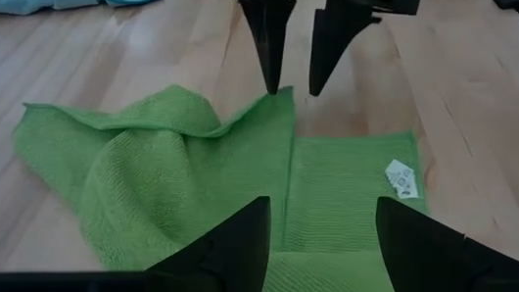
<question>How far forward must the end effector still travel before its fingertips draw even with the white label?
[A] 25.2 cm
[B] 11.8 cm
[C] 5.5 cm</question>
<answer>B</answer>
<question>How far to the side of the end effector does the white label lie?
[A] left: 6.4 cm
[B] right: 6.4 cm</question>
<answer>B</answer>
